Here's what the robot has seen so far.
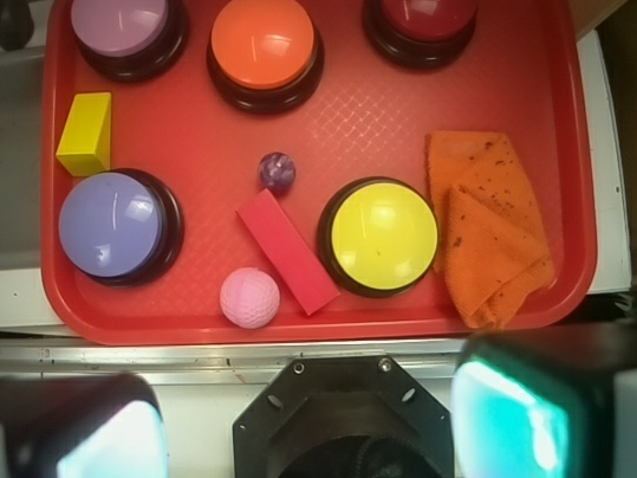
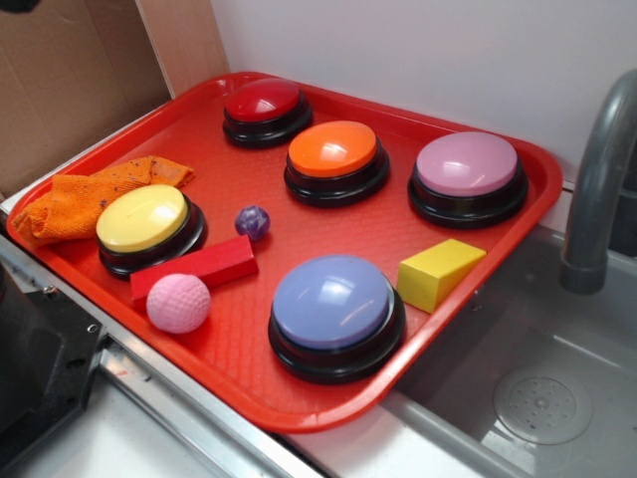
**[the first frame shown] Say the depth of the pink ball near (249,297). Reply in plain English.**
The z-distance from the camera to the pink ball near (249,297) is 0.258 m.

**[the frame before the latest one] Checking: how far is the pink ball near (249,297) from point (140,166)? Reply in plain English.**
Straight-line distance, the pink ball near (249,297) to point (140,166): 0.131 m.

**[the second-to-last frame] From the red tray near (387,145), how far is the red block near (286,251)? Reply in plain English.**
The segment joining the red tray near (387,145) and the red block near (286,251) has a length of 0.111 m.

